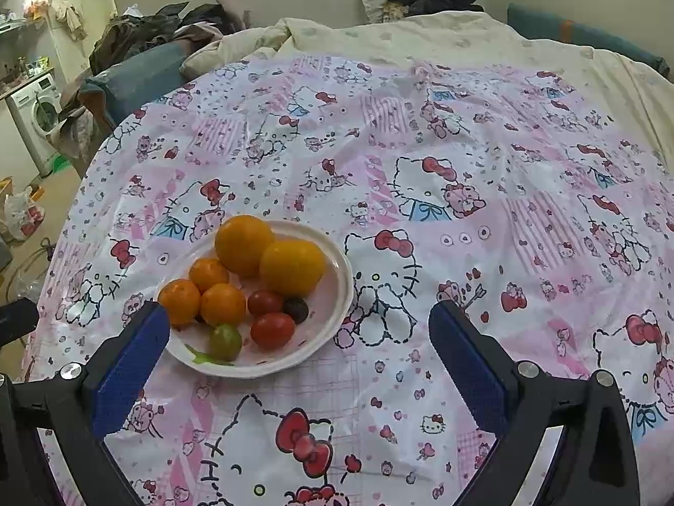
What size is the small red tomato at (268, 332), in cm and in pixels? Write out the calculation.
Real size ≈ 3.9 cm
Opposite edges: (252, 340), (293, 320)
Size in the image = √((293 − 252)² + (340 − 320)²) = 46 px
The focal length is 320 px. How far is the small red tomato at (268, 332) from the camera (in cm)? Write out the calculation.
Depth = focal length × real size / size in the image = 320 × 3.9 / 46 = 27.1 cm
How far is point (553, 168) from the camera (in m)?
0.346
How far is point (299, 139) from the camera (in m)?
0.527
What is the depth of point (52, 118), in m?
2.063
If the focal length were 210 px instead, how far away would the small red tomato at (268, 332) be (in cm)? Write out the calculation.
Depth = focal length × real size / size in the image = 210 × 3.9 / 46 = 17.8 cm
